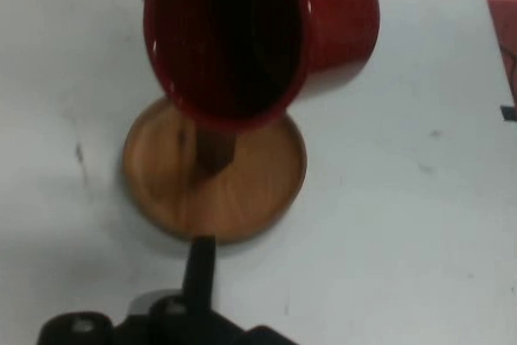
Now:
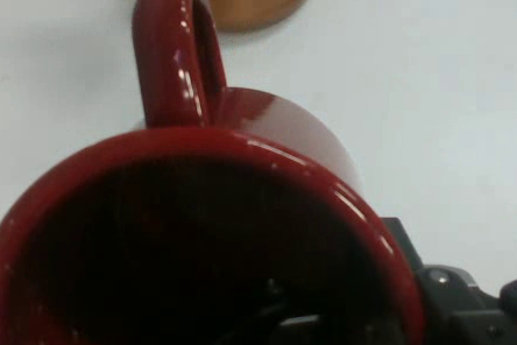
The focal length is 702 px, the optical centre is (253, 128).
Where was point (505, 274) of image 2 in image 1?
out of view
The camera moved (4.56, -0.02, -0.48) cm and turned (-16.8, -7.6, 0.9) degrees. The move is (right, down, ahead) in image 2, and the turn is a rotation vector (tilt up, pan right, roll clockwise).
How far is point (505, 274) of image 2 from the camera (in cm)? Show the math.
Match in image 1: out of view, so can't triangulate
Depth by eye: about 46.2 cm
